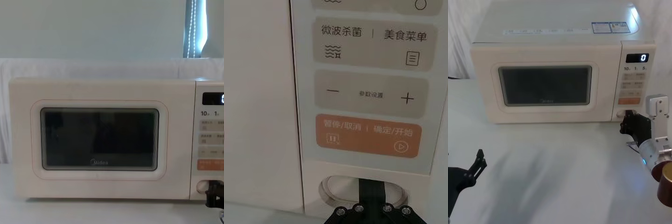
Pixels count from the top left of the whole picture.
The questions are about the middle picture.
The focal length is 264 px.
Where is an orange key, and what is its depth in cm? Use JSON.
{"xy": [368, 135], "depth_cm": 14.6}
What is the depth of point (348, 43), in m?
0.12
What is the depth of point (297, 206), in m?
0.18
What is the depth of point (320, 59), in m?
0.13
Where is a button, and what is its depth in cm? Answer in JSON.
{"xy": [339, 186], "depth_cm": 16.9}
